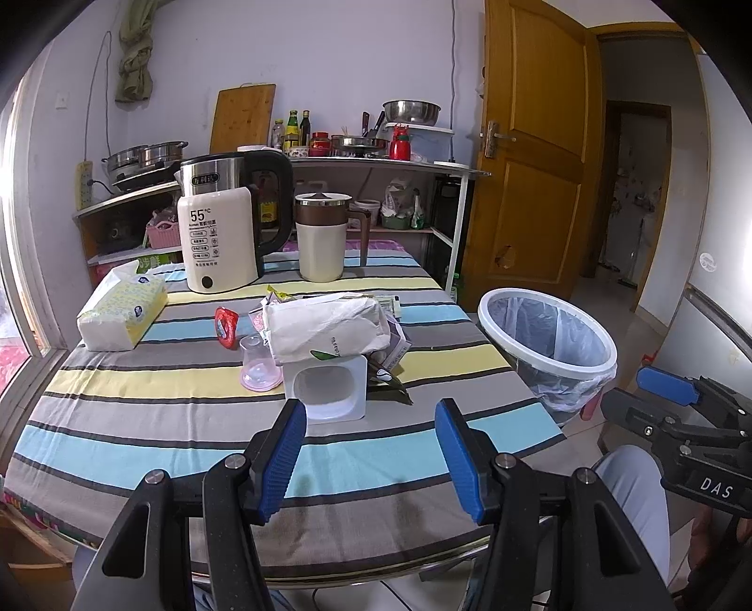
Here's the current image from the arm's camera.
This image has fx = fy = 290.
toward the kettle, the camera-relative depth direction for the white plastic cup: farther
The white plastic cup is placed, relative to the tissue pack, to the right in this shot.
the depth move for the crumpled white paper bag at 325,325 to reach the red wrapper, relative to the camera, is farther
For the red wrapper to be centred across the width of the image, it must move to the right.
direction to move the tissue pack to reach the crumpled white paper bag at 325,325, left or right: right
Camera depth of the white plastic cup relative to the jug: closer.
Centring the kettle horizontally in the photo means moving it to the right.
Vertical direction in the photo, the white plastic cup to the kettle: up.
